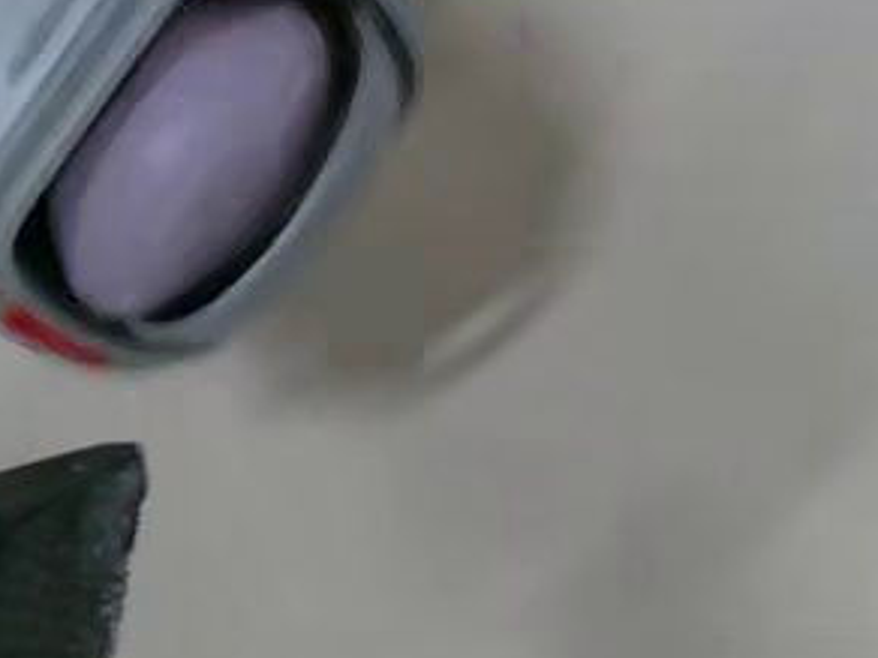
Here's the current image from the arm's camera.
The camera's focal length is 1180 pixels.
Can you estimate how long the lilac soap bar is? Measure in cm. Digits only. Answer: 4.7
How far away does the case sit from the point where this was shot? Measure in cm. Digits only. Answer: 14.2
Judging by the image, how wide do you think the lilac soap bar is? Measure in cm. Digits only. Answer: 2.5
